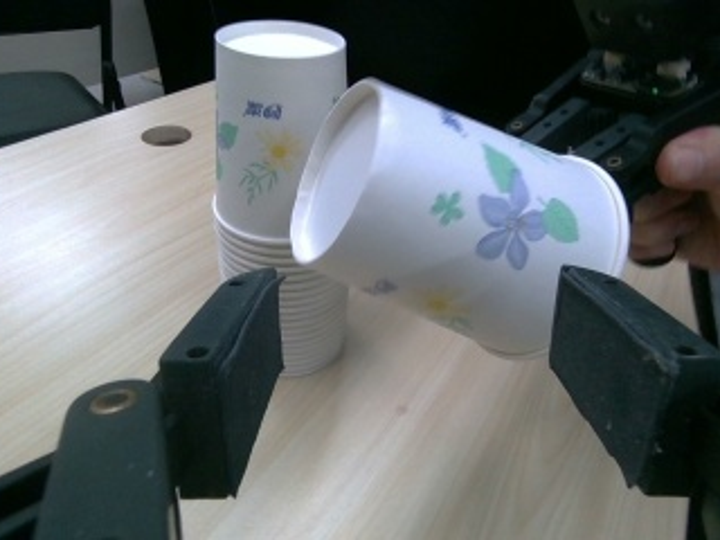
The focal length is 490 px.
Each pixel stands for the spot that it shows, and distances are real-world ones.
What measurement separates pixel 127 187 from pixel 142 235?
0.075m

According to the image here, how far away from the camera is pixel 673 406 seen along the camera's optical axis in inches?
2.64

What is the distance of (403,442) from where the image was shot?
0.264m

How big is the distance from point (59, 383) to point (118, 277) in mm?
89

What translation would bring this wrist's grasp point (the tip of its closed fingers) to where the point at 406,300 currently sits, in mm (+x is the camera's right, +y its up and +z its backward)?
(2, -2, -37)

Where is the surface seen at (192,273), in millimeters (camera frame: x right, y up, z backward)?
(-120, -2, -351)

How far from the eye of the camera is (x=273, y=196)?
0.214 metres

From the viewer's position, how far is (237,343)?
0.248 ft

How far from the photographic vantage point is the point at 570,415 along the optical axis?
28.6 cm

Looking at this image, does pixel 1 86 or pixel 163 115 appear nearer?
pixel 163 115

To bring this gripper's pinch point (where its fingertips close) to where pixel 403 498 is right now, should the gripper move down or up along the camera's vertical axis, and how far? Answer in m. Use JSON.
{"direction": "down", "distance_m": 0.105}

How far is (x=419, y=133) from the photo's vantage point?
0.424 ft

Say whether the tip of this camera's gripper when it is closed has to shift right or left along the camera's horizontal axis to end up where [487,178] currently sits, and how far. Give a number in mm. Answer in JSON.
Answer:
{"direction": "right", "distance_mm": 23}

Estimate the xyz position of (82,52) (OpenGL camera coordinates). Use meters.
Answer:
(-0.756, 0.591, -1.338)

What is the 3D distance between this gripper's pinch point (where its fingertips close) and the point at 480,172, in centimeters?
4.5

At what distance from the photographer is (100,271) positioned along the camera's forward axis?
34.5cm

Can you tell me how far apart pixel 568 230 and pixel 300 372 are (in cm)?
18.9

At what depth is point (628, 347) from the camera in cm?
7.4

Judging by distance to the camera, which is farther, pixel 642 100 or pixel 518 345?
pixel 642 100

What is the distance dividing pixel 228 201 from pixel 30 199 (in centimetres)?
27.7

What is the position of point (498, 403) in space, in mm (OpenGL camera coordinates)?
(82, -80, -287)

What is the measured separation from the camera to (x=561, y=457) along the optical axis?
0.263m

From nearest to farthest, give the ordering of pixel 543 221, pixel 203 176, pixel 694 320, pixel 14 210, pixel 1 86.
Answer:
pixel 543 221, pixel 694 320, pixel 14 210, pixel 203 176, pixel 1 86

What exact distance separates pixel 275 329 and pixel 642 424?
64 mm

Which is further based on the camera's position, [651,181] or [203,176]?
[203,176]

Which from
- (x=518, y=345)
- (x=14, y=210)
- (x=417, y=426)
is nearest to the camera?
(x=518, y=345)

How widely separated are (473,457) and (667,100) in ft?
0.627
